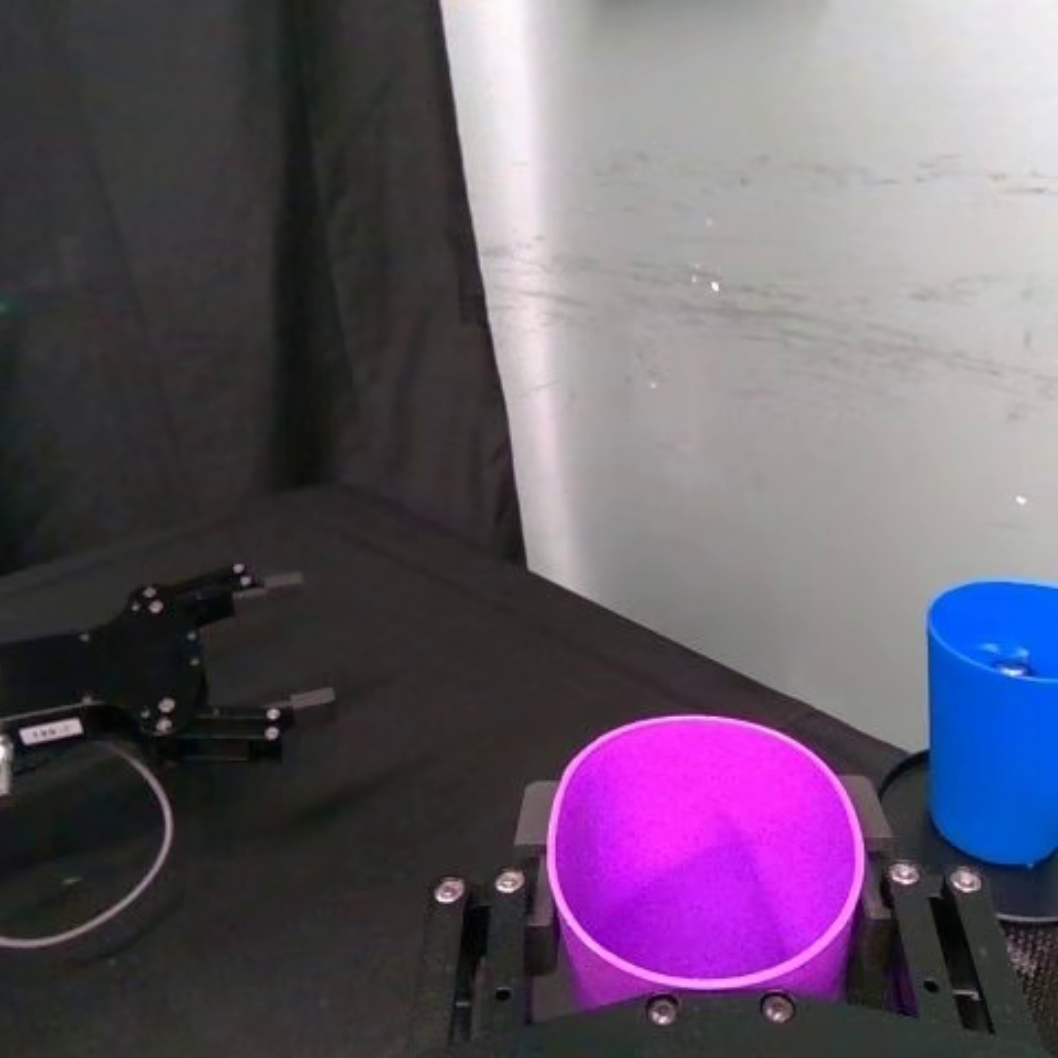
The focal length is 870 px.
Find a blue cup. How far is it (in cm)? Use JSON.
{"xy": [1021, 708], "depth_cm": 25.8}
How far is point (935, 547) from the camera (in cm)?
77.1
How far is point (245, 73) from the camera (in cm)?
75.2
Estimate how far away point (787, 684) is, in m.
0.964
